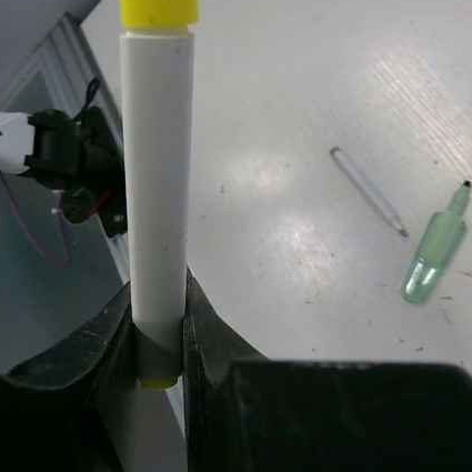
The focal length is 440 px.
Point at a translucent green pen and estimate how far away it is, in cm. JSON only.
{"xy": [444, 232], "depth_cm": 37.6}
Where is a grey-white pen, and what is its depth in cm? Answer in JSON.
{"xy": [363, 183], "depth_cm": 42.8}
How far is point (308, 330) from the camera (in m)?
0.45
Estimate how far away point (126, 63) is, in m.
0.08
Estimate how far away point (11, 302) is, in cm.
74.0
